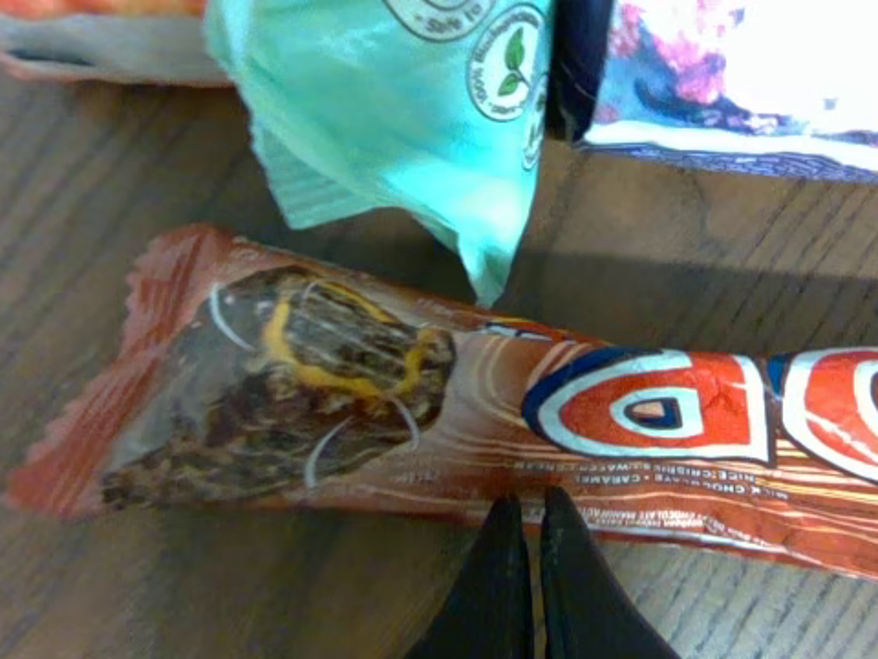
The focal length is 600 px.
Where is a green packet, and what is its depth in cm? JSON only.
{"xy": [394, 85], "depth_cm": 7.1}
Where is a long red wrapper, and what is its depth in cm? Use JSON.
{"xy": [308, 387], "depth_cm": 8.4}
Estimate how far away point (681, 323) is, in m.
0.11
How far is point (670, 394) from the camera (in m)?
0.09
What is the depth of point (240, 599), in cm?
10.0
